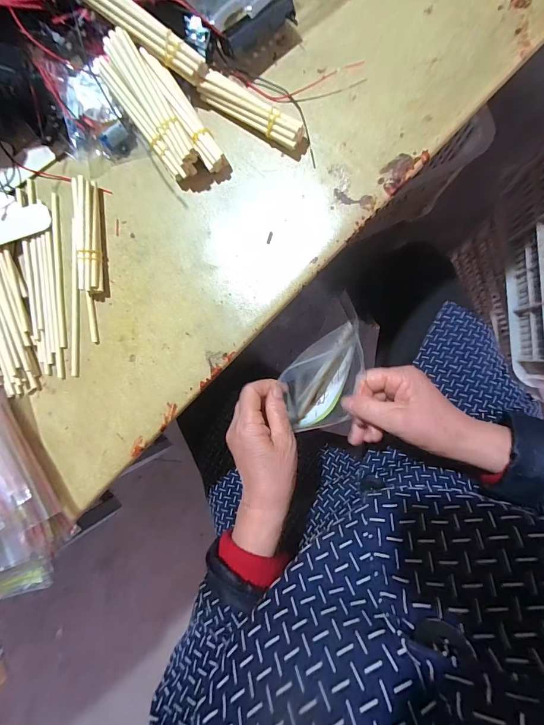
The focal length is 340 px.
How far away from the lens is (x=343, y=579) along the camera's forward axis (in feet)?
0.653

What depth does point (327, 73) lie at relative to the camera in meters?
0.281

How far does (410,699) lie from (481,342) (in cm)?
39.3

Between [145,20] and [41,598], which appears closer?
[145,20]

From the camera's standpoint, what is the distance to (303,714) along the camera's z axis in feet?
0.504

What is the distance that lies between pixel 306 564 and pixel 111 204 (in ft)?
1.132

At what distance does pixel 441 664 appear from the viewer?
0.450 ft

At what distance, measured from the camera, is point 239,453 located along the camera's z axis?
1.072 feet

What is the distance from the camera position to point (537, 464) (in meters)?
0.261

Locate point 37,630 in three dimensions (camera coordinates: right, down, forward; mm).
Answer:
(-786, 900, 1134)

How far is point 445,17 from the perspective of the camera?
264 mm

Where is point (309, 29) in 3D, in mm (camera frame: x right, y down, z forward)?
(32, -279, 283)

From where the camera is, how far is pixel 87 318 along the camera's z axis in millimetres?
325

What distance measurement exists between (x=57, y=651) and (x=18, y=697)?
238 millimetres

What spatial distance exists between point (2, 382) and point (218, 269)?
9.60 inches

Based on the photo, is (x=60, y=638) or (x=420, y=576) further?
(x=60, y=638)

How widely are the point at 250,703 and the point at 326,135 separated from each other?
378mm

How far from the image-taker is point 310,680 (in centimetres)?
16.1

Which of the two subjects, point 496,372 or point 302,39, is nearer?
point 302,39

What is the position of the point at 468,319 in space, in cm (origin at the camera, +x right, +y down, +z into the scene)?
(25.5, -5.6, 43.9)

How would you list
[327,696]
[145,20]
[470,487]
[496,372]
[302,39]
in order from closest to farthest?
1. [327,696]
2. [145,20]
3. [302,39]
4. [470,487]
5. [496,372]

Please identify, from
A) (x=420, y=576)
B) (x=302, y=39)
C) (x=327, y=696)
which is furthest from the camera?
(x=302, y=39)
